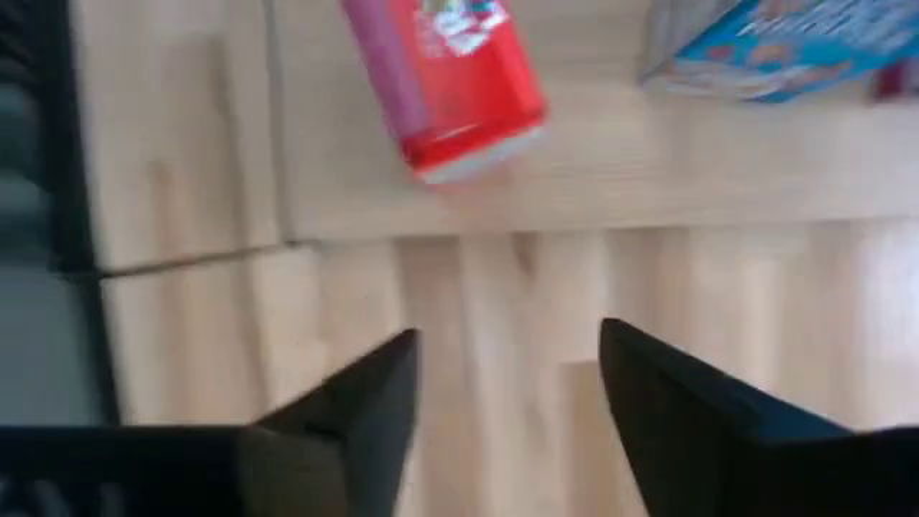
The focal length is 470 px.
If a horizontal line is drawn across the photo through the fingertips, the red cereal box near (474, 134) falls above it.
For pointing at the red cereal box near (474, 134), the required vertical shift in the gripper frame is up.
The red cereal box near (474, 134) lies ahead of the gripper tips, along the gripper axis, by 5.0 centimetres.
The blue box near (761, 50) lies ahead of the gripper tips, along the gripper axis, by 9.6 centimetres.
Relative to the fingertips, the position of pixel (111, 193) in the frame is higher.
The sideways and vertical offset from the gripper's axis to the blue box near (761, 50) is 10.0 centimetres to the right and 6.9 centimetres up.
